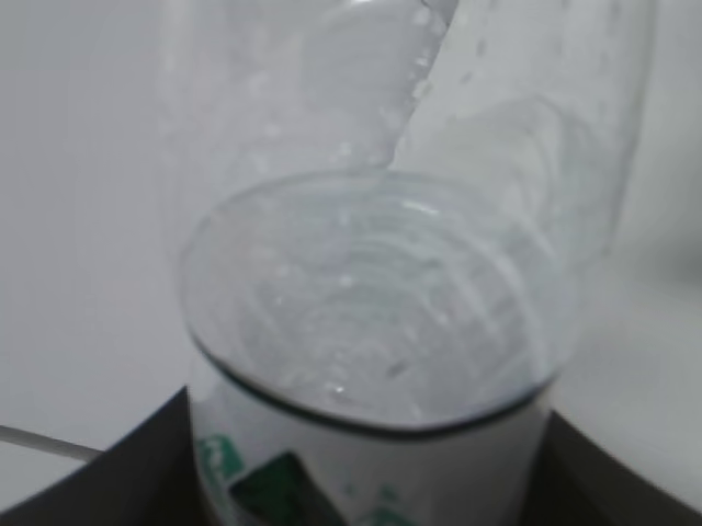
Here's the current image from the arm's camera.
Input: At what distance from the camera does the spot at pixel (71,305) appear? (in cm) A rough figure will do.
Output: 32
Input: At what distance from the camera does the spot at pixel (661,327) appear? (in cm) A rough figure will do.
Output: 20
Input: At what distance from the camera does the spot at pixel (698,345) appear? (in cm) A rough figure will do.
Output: 19
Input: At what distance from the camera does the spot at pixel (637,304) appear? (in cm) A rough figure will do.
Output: 22
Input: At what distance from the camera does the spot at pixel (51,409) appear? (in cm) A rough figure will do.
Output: 32
